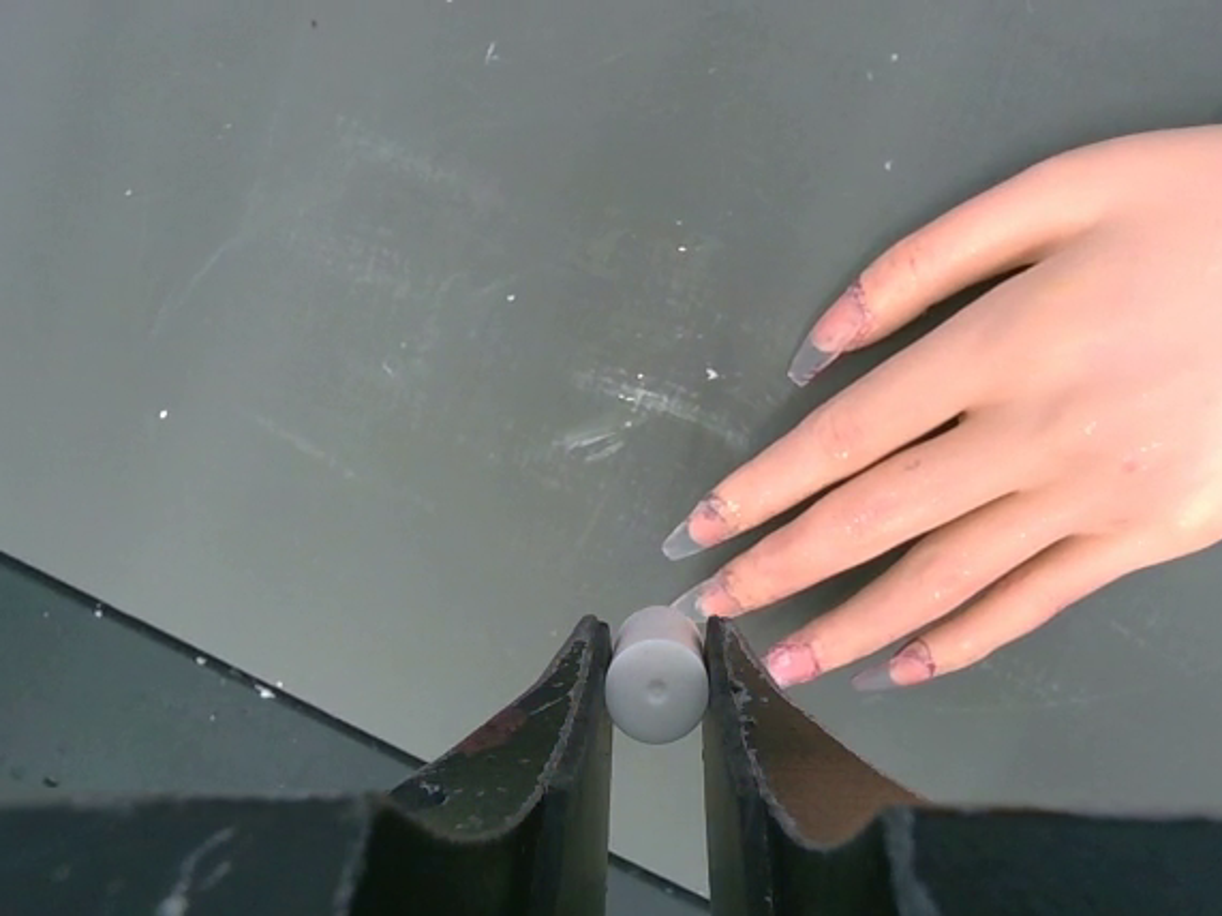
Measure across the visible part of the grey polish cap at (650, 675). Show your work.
Real size ≈ 1.4 cm
Edges: (606, 675), (707, 675)
Size in the image = 707 − 606 = 101 px
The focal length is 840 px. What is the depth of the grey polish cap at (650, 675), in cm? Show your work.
Depth = focal length × real size / size in the image = 840 × 1.4 / 101 = 11.6 cm
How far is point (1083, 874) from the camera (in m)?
0.032
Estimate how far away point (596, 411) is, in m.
0.216
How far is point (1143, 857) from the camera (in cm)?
3.3
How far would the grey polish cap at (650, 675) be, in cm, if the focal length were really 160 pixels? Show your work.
Depth = focal length × real size / size in the image = 160 × 1.4 / 101 = 2.2 cm
